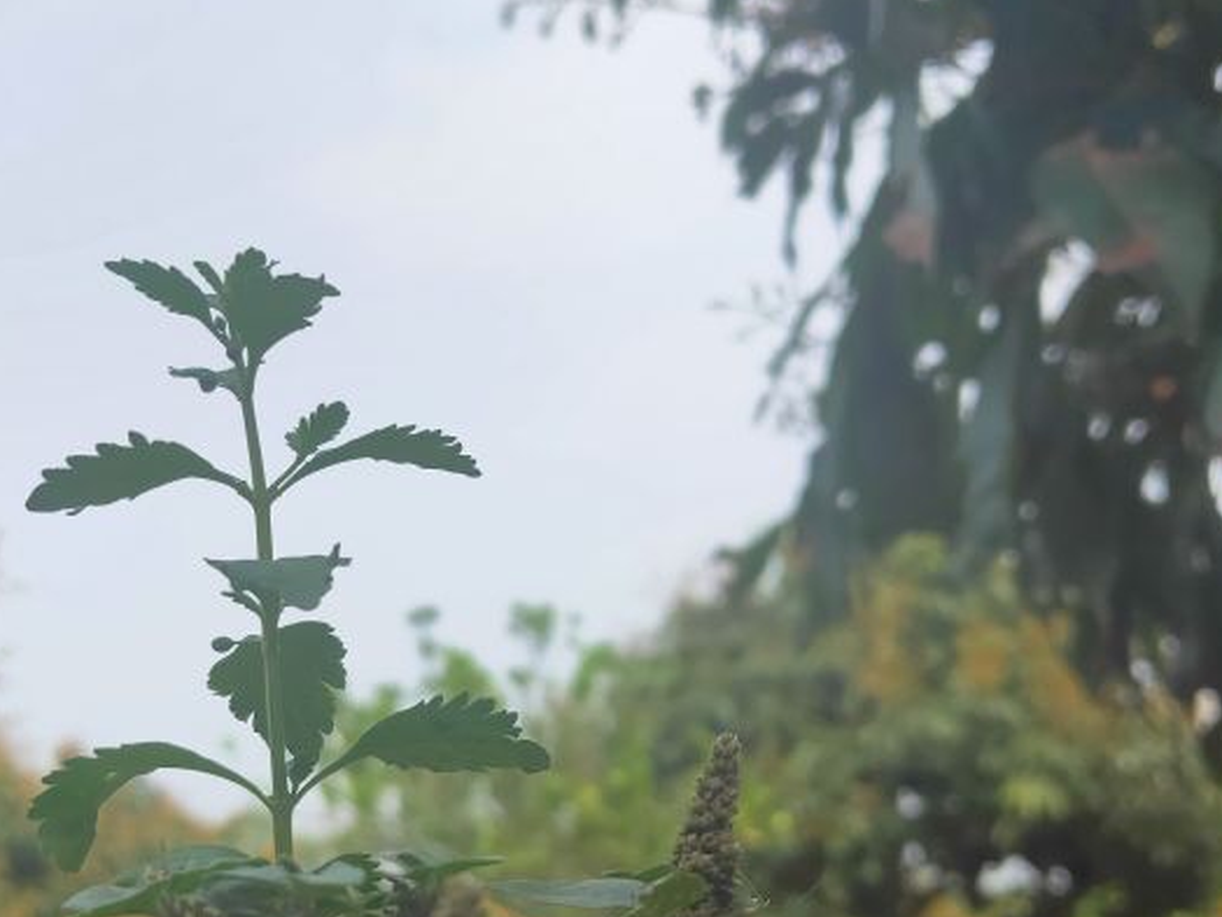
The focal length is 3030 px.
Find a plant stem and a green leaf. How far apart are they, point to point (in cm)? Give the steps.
Plant stem: at (267, 640), depth: about 41.7 cm
Green leaf: at (99, 785), depth: about 40.8 cm
Gap across the image: about 2.9 cm
Depth gap = 41.7 - 40.8 = 0.9 cm
Straight-line distance = sqrt(gap across the image^2 + depth gap^2) = sqrt(2.9^2 + 0.9^2) = 3.0 cm
